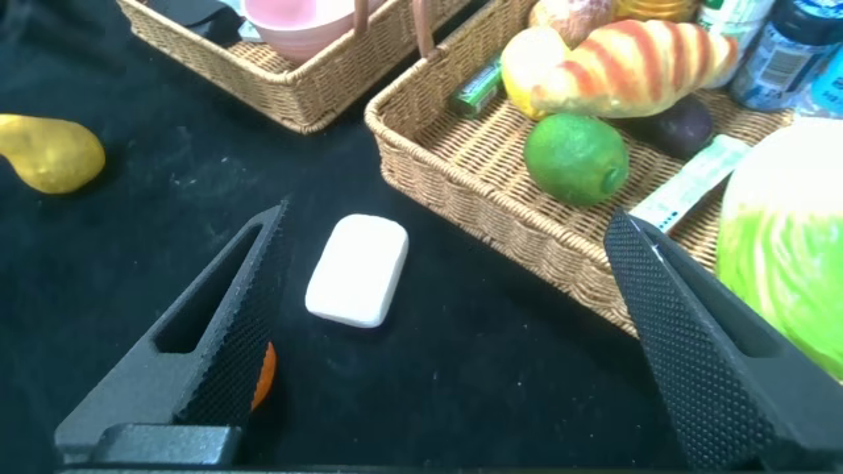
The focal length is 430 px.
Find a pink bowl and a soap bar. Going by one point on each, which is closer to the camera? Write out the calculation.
Pink bowl: pixel (282, 25), depth ≈ 45.5 cm
Soap bar: pixel (364, 254), depth ≈ 32.6 cm
Compare the depths: 32.6 < 45.5
Closer to the camera: soap bar
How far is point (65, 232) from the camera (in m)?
0.402
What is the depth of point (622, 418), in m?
0.265
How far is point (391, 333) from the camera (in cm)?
31.2
